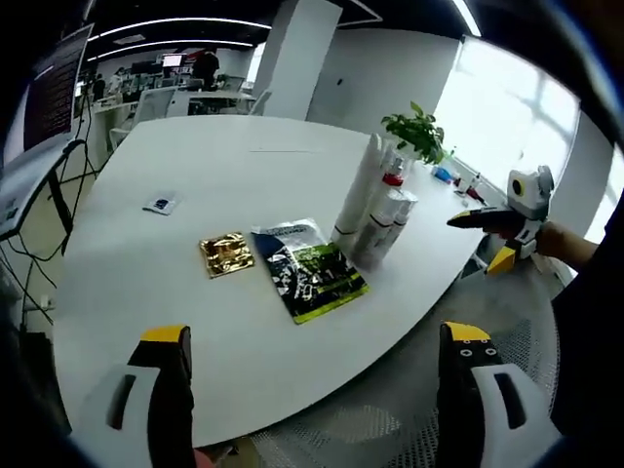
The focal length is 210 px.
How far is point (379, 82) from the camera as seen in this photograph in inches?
92.19

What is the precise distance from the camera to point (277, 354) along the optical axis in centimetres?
17.9

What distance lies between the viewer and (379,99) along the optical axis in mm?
2452

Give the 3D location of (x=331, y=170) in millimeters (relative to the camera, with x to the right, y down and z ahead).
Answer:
(45, -188, 587)

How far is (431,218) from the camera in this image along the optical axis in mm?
550

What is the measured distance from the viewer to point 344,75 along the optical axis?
2720mm

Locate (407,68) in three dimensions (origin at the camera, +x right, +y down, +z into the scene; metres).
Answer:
(1.269, -2.298, 1.961)

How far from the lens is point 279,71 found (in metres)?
2.166

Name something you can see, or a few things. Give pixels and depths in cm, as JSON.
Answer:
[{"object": "small blue packet", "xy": [159, 205], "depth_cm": 27.9}, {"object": "potted plant", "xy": [419, 135], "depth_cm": 88.5}, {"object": "green-and-black sachet", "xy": [307, 273], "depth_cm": 26.6}, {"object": "gold sachet", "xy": [225, 253], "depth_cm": 25.3}]

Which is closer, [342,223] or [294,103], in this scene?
[342,223]

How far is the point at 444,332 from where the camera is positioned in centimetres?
8.5

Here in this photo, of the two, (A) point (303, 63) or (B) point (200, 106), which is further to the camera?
(B) point (200, 106)

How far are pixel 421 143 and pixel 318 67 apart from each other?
255.0 centimetres

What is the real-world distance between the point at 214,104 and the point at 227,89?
1.554 feet

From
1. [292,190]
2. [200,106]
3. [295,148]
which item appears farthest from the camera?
[200,106]

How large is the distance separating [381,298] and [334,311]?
7.7 centimetres

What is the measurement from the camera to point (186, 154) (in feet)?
1.455

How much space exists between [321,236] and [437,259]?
0.264 metres
